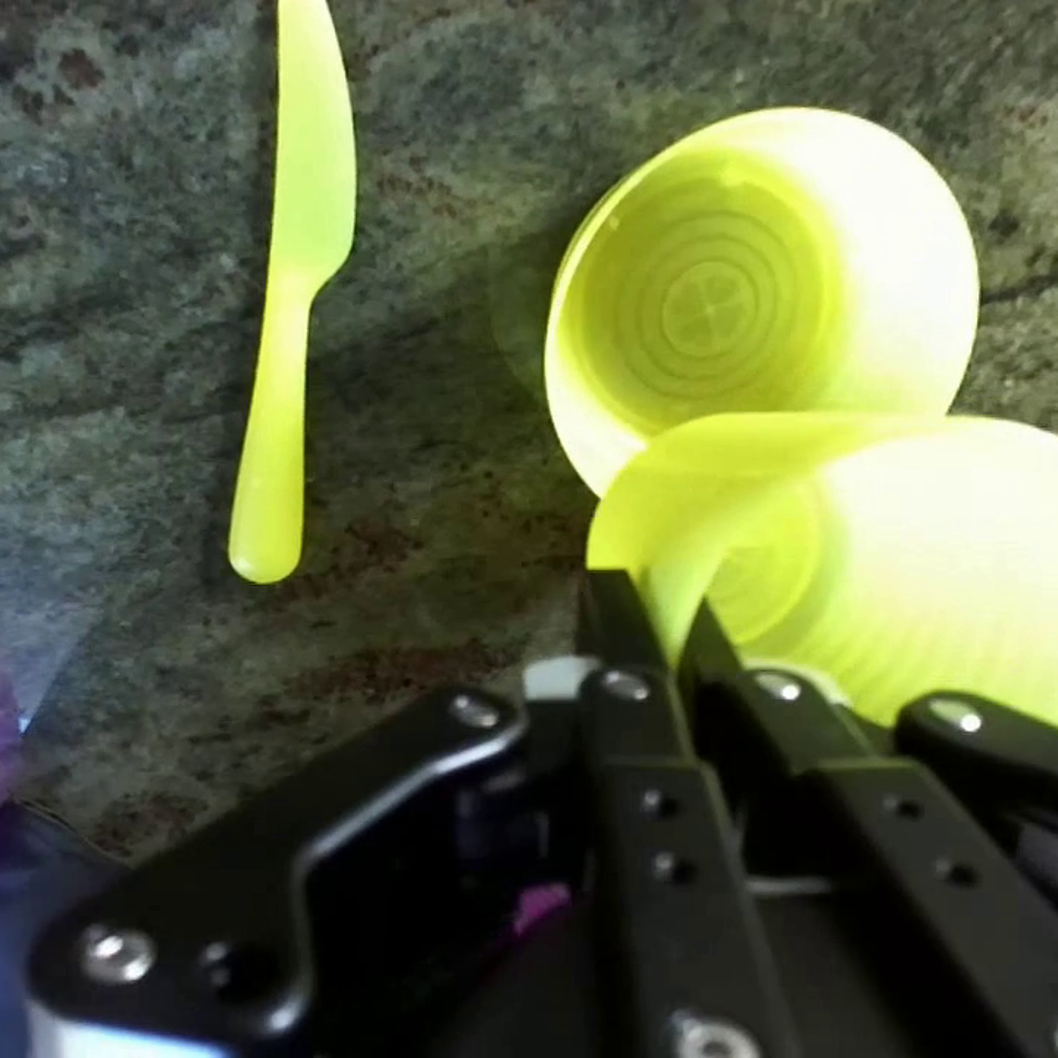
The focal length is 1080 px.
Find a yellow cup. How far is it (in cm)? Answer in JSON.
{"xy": [766, 284], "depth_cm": 32.8}
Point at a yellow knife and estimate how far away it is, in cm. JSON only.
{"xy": [316, 159], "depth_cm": 29.9}
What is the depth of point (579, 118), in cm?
30.5
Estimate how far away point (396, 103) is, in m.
0.298
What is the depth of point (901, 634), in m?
0.216
